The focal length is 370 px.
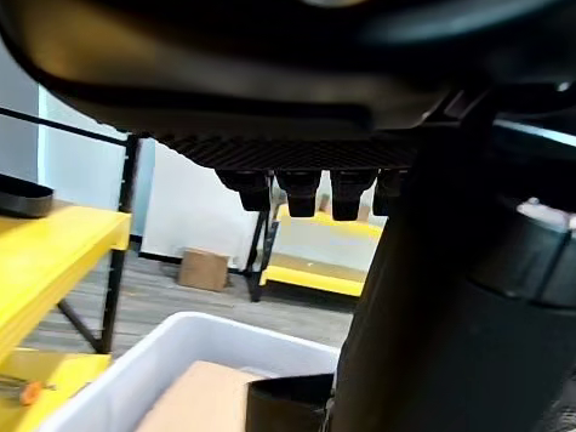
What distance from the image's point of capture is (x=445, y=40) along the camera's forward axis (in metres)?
0.04

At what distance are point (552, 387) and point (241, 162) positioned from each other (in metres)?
0.08

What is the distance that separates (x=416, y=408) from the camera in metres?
0.06

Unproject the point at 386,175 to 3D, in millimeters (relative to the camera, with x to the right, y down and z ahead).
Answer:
(31, -13, 115)

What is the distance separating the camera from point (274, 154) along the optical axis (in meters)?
0.08

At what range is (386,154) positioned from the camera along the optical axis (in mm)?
74

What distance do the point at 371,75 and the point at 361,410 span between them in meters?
0.06

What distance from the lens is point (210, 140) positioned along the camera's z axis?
78 millimetres

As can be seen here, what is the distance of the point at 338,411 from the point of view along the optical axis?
0.07 meters

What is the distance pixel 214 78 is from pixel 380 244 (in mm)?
40

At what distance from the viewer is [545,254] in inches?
1.80

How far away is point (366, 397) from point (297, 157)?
51 millimetres

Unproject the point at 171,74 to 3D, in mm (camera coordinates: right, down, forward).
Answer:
(-16, -19, 53)

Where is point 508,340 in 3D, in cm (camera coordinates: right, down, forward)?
(3.3, 1.9, 5.1)

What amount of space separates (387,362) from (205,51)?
5.5 centimetres

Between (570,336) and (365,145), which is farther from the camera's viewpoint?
(365,145)

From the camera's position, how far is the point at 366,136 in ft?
0.20

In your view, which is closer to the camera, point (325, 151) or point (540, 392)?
point (540, 392)

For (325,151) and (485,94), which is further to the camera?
(325,151)

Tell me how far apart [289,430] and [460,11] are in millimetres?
169

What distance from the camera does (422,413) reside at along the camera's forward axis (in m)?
0.06
